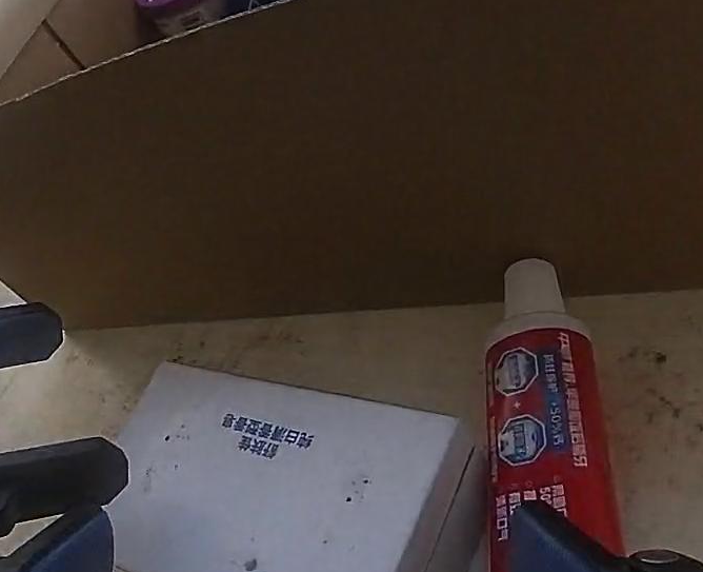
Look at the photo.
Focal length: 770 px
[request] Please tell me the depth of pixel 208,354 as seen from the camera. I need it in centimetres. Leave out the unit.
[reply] 26.7
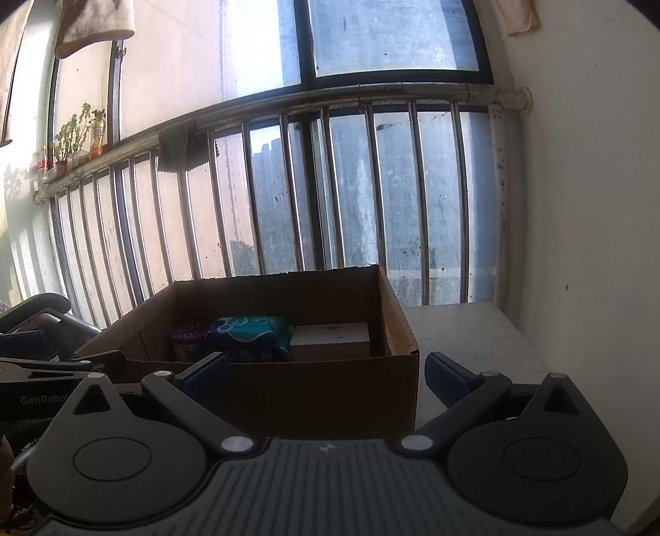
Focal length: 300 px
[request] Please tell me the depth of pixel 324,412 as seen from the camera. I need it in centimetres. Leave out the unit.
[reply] 23.6
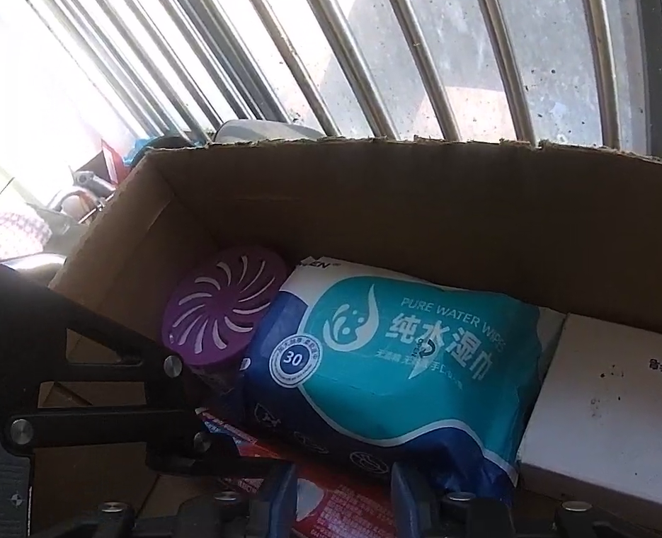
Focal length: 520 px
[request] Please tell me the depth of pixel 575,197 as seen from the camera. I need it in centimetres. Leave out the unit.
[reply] 13.4
